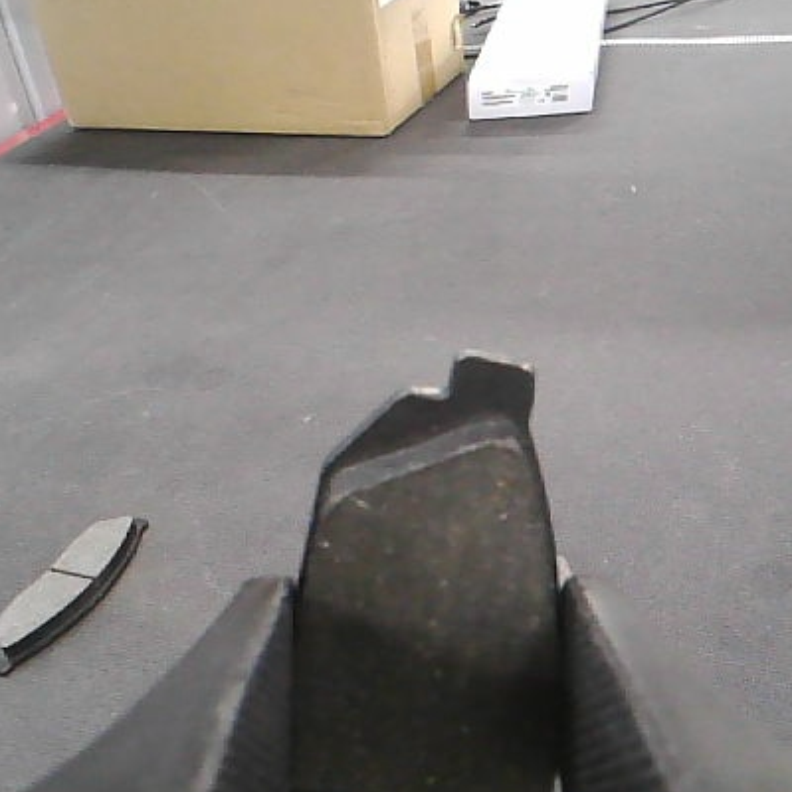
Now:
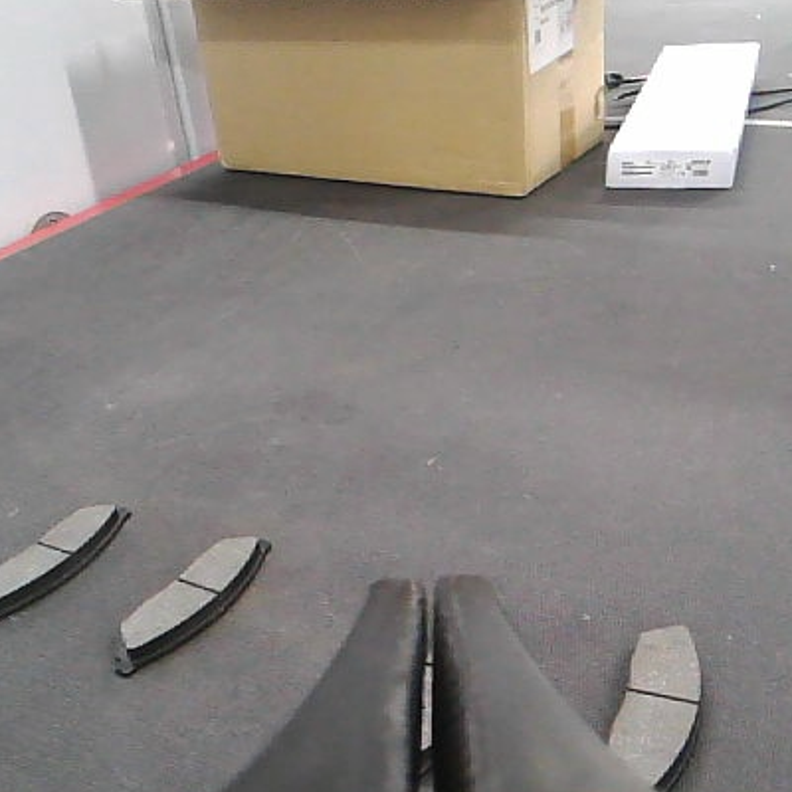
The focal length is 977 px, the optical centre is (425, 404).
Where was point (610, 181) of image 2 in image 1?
[473, 113]
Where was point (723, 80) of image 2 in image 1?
[577, 0]
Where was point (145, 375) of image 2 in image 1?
[3, 357]
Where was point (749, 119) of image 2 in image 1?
[605, 39]
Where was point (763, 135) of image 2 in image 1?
[619, 55]
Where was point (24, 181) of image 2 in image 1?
out of view
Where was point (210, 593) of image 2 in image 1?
[86, 579]
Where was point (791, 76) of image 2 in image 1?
out of view
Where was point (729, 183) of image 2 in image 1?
[589, 106]
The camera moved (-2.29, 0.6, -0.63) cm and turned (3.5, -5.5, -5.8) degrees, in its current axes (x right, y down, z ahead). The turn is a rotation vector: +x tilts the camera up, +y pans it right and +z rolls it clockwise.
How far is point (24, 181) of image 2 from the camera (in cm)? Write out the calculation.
Match in image 1: out of view, so can't triangulate
Depth ≈ 119.9 cm
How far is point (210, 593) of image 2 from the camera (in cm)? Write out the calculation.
Match in image 1: (86, 579)
Lens distortion: small
Without the rotation = (86, 579) rotated by (-3.5, 5.5, 5.8) degrees = (166, 605)
Disparity in x = 166 - 210 = -44 px
Pixels from centre = 166 - 425 = -259 px
Depth = (focal length * move right - pixels from centre * move ahead) / disparity = (977 * (-2.29) - (-259) * (-0.63)) / (-44) = (-2237.33 - 163.17) / (-44) = -2400.5 / (-44) = 54.6 cm
